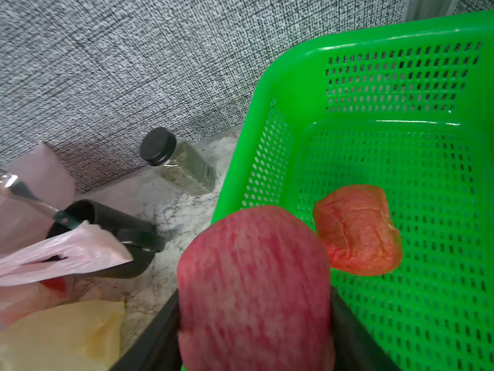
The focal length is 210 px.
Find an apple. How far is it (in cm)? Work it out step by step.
Position in the image: (252, 257)
Opposite edges: (179, 290), (330, 287)
Apparent size = √((330 - 179)² + (290 - 287)²) = 151 px
Actual size ≈ 5.8 cm
Distance = focal length × actual size / apparent size = 210 × 5.8 / 151 = 8.1 cm
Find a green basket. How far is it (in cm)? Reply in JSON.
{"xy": [415, 80], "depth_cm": 22.1}
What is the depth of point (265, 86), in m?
0.230
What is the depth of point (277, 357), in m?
0.066
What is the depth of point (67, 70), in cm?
27.7
